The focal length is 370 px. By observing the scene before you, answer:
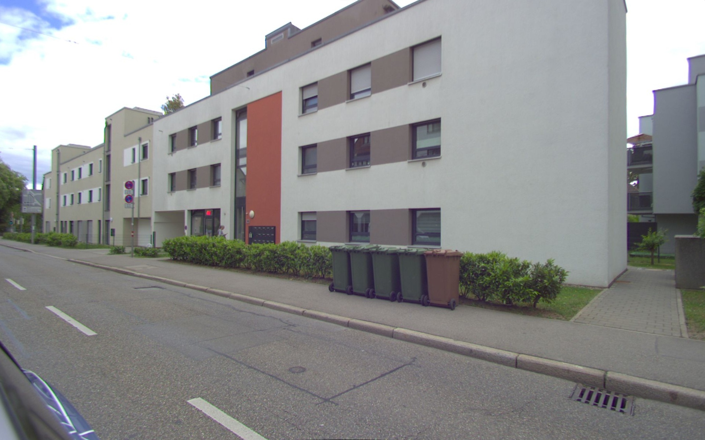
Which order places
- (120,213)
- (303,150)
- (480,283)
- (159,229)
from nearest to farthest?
(480,283) → (303,150) → (159,229) → (120,213)

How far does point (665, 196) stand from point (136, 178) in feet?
123

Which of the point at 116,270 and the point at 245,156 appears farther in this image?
the point at 245,156

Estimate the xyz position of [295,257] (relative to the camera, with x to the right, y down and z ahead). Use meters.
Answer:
(-1.52, 1.10, 10.67)

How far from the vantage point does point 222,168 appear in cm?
2191

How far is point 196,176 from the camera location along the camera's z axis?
23.9m

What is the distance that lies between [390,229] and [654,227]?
749 inches

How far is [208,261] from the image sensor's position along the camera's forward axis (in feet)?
45.1

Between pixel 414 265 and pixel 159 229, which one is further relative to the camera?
pixel 159 229

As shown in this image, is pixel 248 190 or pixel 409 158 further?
pixel 248 190

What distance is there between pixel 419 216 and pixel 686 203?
1765cm

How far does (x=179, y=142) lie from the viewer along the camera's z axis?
25.7 m

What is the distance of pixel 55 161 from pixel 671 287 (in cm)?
6563

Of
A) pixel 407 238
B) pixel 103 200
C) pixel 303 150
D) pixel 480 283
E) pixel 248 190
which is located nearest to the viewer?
pixel 480 283

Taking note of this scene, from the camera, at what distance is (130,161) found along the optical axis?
106 ft

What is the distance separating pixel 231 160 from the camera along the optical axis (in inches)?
839

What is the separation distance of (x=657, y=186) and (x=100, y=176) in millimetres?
46362

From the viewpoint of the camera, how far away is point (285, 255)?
1077 centimetres

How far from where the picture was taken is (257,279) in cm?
1100

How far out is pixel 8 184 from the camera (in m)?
71.9

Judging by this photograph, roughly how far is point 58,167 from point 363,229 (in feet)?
176

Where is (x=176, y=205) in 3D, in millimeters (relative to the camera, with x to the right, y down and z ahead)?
(-12052, -905, 25803)

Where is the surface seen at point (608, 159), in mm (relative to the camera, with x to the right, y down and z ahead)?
(6697, -1469, 9373)
